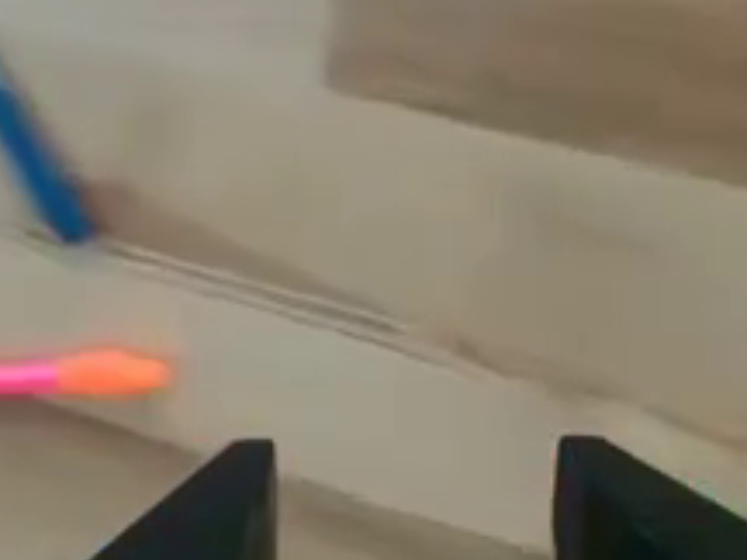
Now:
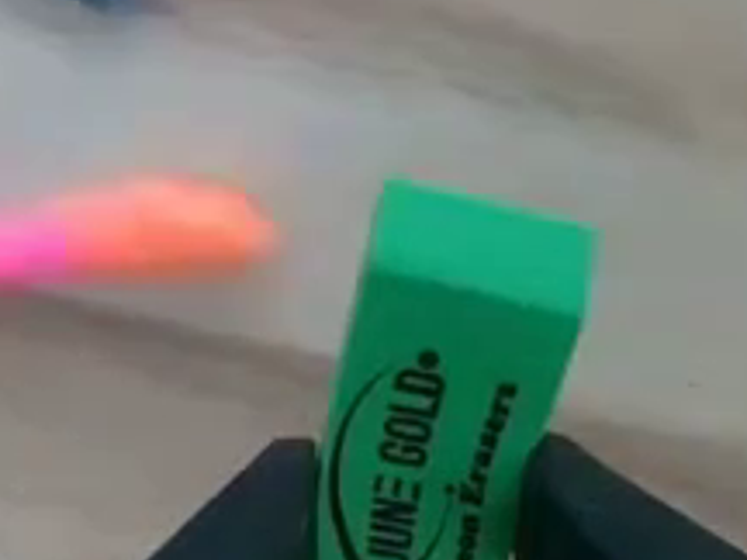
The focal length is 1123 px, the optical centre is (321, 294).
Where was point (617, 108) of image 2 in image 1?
[366, 327]
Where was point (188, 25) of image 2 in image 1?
[125, 257]
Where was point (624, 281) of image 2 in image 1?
[372, 425]
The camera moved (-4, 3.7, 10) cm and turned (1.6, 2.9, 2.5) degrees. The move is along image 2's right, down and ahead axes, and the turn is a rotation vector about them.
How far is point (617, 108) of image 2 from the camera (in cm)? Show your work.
In image 1: (366, 327)
Lens distortion: small
Without the rotation = (366, 327) rotated by (-1.6, -2.9, -2.5) degrees = (311, 358)
Shift in x = 311 − 617 = -306 px
Pixels from centre = 311 − 321 = -10 px
Depth = (focal length × move right − pixels from centre × move ahead) / shift = (1123 × (-4) − (-10) × 10) / (-306) = (-4492 − (-100)) / (-306) = -4392 / (-306) = 14.4 cm
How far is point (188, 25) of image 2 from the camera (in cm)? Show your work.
In image 1: (125, 257)
Lens distortion: small
Without the rotation = (125, 257) rotated by (-1.6, -2.9, -2.5) degrees = (65, 298)
Shift in y = 298 − 25 = 273 px
Pixels from centre = 298 − 294 = 4 px
Depth = (focal length × move down − pixels from centre × move ahead) / shift = (1123 × 3.7 − 4 × 10) / 273 = (4155.1 − 40) / 273 = 4115.1 / 273 = 15.1 cm
